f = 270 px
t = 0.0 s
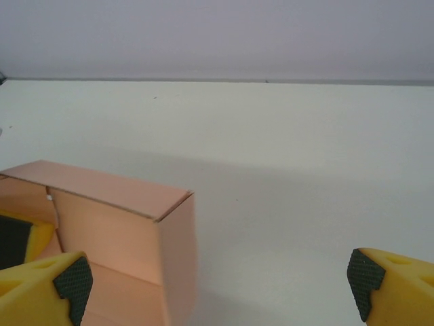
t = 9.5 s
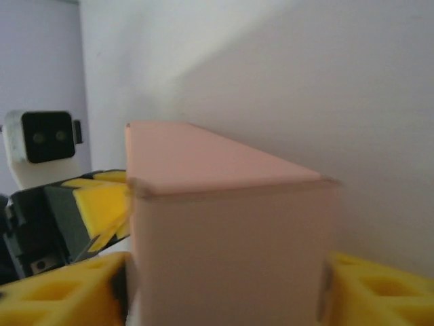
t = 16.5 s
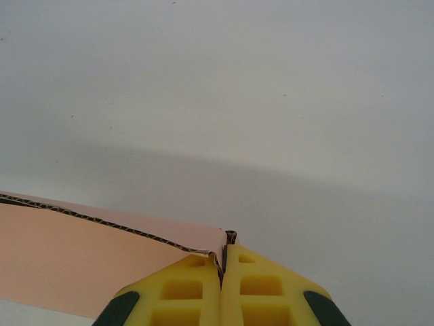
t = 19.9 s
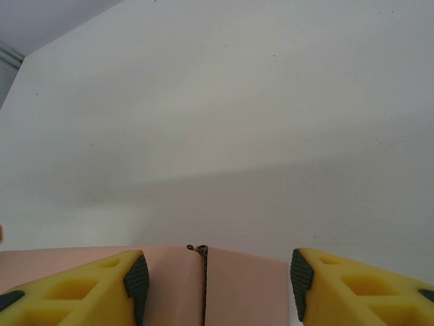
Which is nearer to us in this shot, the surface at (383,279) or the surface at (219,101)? The surface at (383,279).
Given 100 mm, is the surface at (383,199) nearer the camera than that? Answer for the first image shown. Nope.
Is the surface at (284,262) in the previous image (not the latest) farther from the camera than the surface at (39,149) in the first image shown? Nope.
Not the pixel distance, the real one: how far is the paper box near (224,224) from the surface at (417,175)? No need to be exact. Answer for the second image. 58 mm.
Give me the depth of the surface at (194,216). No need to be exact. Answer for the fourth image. 225 mm.
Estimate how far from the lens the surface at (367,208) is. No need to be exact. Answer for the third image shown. 208 mm.
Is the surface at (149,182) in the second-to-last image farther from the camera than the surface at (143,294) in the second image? Yep.
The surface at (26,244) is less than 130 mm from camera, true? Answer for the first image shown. Nope.
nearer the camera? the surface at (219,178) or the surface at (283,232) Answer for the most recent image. The surface at (283,232).
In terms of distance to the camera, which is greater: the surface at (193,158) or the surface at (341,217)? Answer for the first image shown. The surface at (193,158).
